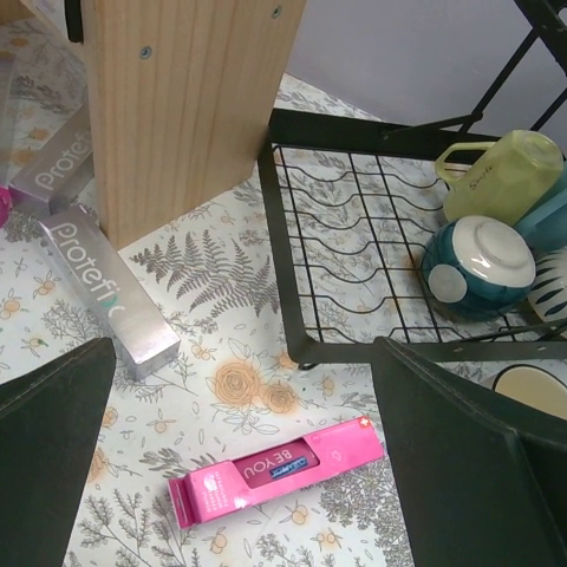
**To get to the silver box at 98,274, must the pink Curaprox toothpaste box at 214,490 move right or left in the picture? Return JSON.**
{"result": "left"}

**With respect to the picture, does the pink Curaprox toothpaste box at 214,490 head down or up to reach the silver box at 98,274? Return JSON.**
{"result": "up"}

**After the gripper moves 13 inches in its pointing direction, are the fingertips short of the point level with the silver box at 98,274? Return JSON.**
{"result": false}

